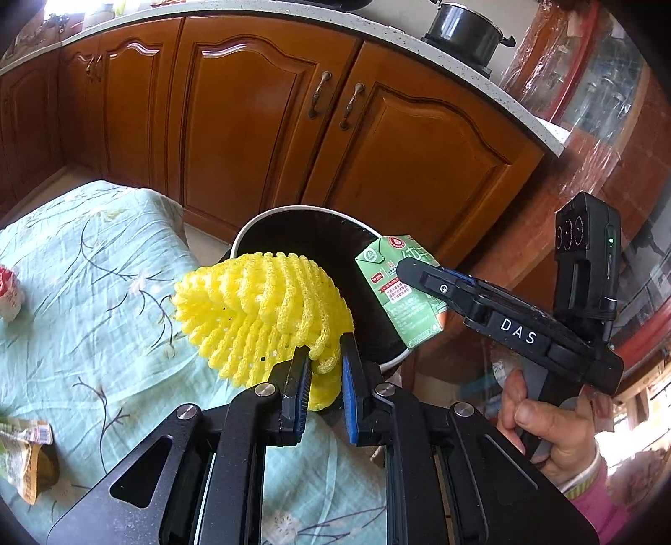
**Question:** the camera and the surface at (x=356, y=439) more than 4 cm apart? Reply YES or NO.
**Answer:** YES

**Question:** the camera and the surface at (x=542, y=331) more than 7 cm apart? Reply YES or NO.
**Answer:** YES

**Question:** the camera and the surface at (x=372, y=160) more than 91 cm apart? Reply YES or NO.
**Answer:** NO

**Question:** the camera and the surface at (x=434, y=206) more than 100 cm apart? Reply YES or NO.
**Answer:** NO

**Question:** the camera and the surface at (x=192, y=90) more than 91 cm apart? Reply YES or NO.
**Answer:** NO

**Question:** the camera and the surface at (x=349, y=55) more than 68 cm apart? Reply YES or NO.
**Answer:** NO

